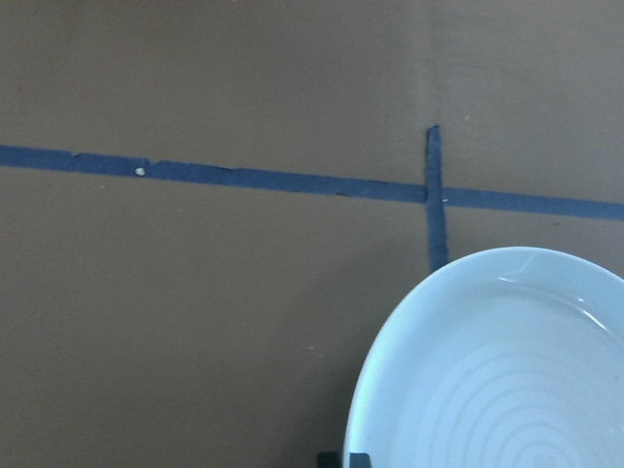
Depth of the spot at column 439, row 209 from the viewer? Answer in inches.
Around 8.7 in
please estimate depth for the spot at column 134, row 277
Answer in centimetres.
Around 18.9 cm
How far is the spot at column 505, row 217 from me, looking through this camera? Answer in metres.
Around 0.227 m
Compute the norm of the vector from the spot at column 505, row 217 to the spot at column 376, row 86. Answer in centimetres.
Around 9.4 cm
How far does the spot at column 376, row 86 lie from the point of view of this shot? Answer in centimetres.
Around 23.6 cm
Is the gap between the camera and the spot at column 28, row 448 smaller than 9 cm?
No
